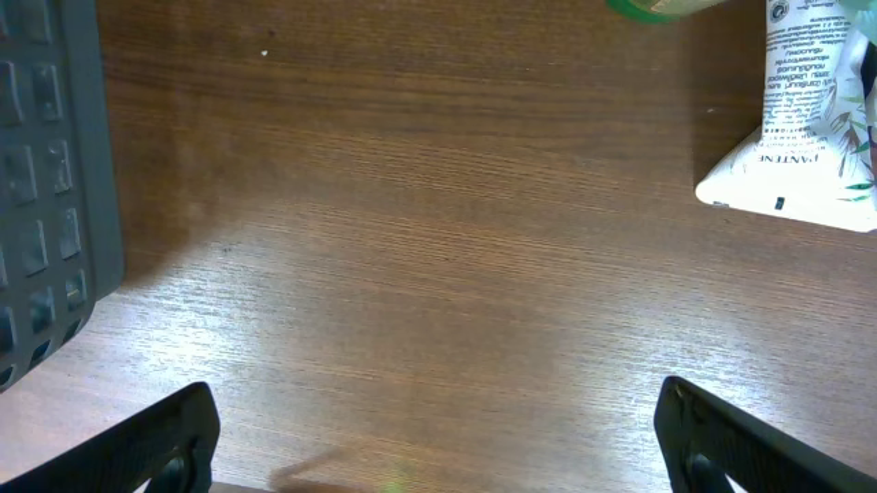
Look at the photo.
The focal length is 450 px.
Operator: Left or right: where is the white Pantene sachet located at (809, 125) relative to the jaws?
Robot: Right.
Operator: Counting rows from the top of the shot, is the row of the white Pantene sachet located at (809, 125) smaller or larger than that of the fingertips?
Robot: Smaller.
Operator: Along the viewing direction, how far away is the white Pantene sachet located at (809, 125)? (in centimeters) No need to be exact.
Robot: 19 cm.
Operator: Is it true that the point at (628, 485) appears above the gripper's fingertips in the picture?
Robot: No.
